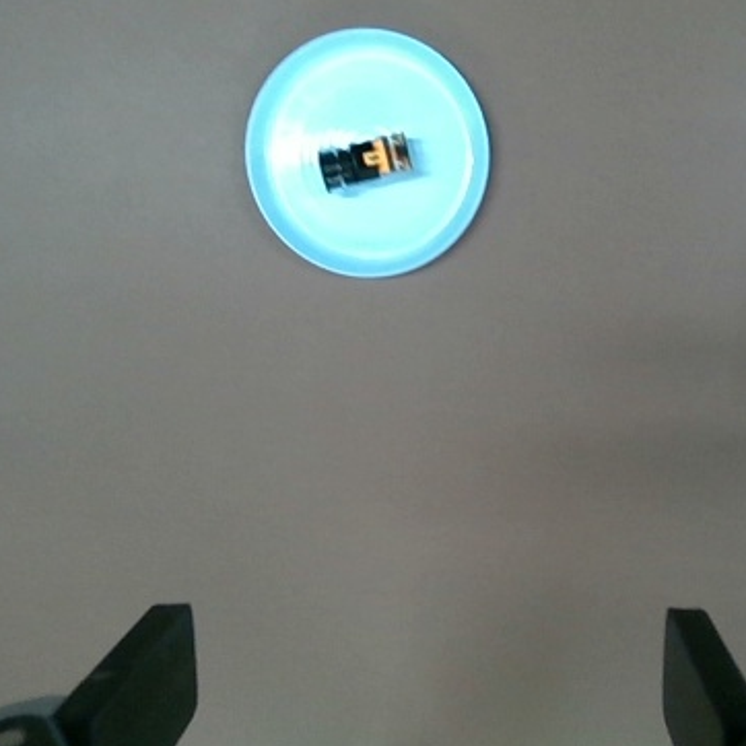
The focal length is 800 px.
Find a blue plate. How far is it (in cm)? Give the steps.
Pixel: (357, 85)
Opposite edges: (367, 29), (367, 277)
Size in the image = 277 − 29 = 248 px
Physical size ≈ 18.6 cm
Depth = focal length × physical size / size in the image = 800 × 18.6 / 248 = 60.0 cm
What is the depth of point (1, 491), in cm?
67.4
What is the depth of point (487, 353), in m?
0.651
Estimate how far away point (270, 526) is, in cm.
67.7
